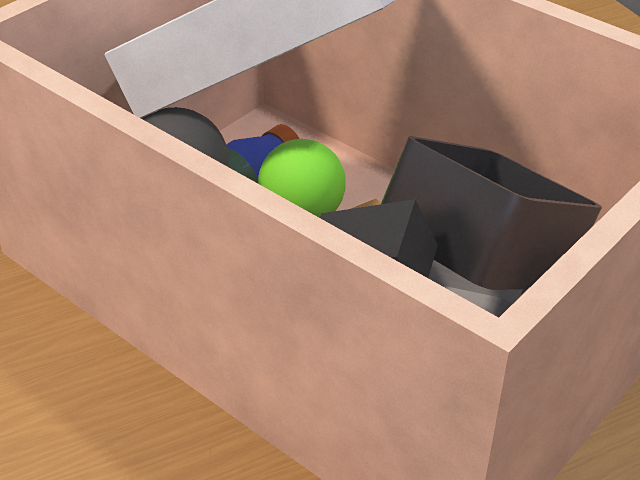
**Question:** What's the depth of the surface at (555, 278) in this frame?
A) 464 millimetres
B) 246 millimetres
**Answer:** A)

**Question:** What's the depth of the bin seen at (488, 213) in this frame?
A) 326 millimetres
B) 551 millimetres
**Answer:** B)

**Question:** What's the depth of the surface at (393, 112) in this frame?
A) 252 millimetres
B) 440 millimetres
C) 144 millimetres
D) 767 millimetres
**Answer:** D)

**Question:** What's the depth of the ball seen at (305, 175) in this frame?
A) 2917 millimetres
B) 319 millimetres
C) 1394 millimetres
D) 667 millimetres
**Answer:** D)

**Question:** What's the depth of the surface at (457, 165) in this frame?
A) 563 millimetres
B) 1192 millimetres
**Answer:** A)

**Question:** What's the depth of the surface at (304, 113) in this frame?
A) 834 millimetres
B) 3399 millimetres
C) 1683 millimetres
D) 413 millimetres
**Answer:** A)

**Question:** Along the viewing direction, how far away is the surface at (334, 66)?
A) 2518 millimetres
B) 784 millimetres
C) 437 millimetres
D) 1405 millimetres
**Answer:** B)

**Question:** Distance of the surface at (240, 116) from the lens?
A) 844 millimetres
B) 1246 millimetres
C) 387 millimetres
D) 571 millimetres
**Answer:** A)

